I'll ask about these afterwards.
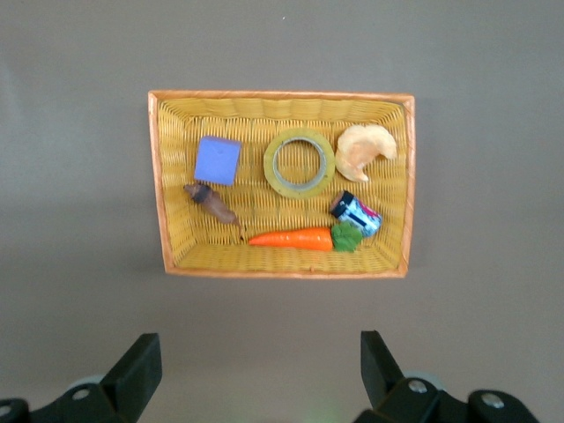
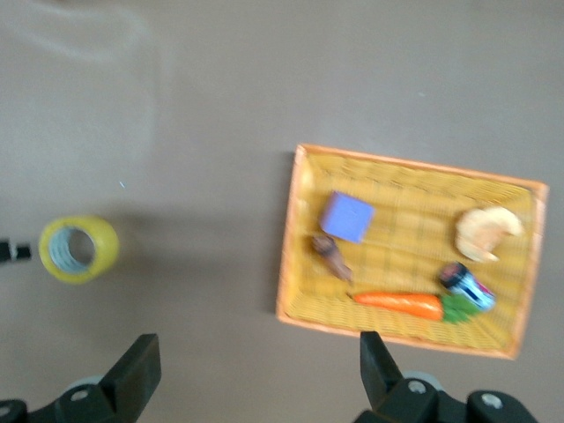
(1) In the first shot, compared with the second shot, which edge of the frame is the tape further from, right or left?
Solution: left
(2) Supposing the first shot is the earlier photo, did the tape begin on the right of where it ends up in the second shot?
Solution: yes
